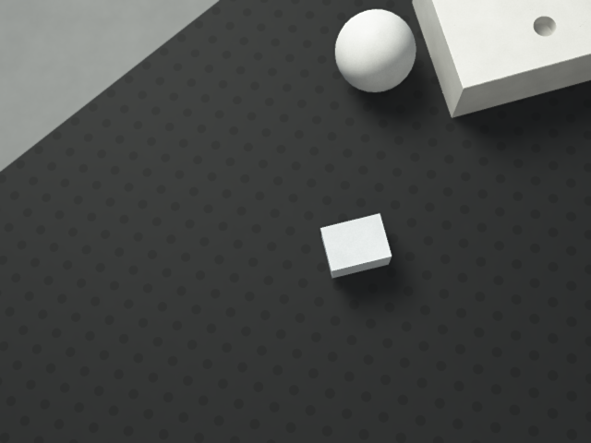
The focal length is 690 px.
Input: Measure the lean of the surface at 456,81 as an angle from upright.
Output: 2°
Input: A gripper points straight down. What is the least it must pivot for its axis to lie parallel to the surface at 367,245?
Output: 90°
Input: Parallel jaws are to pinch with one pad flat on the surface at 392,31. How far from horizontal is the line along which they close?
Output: 67°
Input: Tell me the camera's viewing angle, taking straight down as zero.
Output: 14°
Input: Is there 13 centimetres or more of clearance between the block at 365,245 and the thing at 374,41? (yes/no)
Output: no
